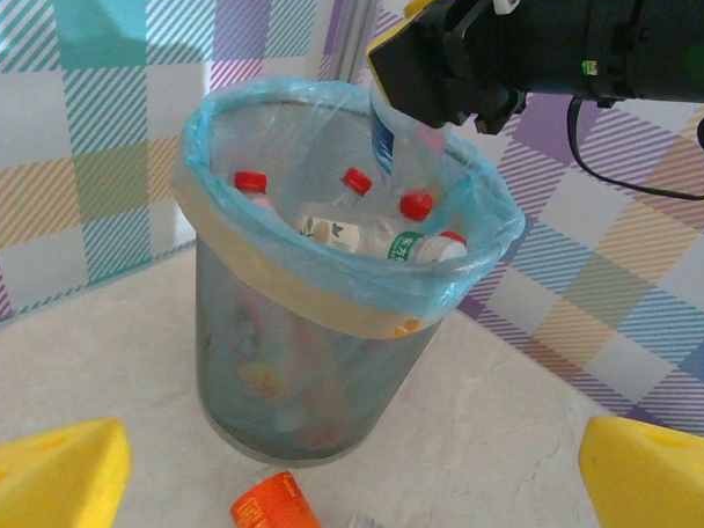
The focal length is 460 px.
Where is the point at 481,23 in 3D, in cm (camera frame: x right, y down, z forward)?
(5.7, -10.6, 20.1)

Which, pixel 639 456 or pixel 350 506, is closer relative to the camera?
pixel 639 456

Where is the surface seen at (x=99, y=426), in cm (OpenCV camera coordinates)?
(-4.7, 3.0, 8.3)

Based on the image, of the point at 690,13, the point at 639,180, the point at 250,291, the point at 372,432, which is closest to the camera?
the point at 690,13

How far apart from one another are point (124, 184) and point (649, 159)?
2.100ft

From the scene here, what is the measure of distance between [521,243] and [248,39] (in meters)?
0.48

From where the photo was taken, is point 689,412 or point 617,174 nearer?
point 617,174

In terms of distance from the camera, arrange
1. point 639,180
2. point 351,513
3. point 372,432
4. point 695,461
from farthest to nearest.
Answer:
point 639,180, point 372,432, point 351,513, point 695,461

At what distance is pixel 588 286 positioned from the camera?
65.6cm

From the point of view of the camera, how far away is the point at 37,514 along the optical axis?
0.07 metres

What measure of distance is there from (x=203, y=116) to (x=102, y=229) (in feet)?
0.99

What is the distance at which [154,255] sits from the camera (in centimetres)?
64.4

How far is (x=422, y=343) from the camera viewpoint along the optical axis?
0.36 meters

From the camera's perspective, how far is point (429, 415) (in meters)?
0.54

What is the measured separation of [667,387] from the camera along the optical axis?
0.64m

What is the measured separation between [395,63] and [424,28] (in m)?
0.03

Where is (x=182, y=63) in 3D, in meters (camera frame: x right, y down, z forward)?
(-0.194, -0.229, 0.518)

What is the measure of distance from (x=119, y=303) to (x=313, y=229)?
0.30 metres

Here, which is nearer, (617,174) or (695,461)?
(695,461)

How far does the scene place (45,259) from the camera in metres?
0.51

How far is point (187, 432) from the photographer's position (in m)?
0.45

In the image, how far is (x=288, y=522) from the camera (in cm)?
34.9

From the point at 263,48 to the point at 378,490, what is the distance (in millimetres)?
555
